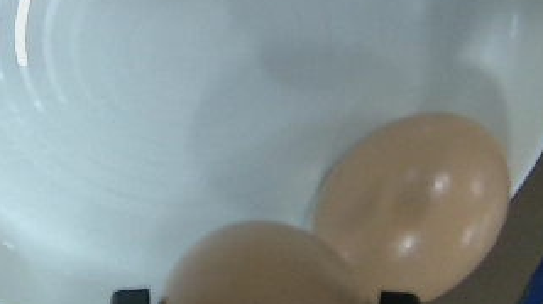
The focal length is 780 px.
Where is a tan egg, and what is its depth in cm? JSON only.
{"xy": [413, 205], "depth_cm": 18.7}
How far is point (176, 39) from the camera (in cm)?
20.1
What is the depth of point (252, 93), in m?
0.209
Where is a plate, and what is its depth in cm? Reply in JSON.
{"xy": [68, 78], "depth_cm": 20.7}
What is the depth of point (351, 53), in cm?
20.3
